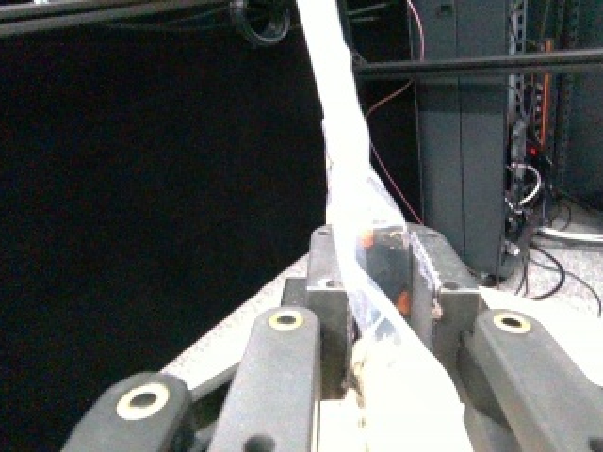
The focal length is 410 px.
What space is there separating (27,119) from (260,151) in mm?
491

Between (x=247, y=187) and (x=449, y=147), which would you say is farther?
(x=449, y=147)

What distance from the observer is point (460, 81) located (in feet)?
3.525

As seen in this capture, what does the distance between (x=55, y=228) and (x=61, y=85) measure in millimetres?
246

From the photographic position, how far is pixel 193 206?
36.93 inches

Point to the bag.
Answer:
(349, 179)

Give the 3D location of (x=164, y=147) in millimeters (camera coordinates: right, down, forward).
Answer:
(-280, -162, 870)

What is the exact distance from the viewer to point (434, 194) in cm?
132.1

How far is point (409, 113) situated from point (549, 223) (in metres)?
0.803

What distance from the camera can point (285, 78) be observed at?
107.0cm

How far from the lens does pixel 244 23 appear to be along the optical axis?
93.7 cm

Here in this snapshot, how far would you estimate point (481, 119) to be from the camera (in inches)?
43.20

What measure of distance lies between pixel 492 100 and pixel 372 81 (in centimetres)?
34.2

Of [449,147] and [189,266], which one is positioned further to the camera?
[449,147]

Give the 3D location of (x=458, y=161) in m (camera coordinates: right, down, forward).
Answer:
(0.477, -0.197, 1.204)

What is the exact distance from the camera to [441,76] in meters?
0.991

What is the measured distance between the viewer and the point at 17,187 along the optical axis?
2.312 feet

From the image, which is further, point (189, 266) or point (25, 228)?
point (189, 266)
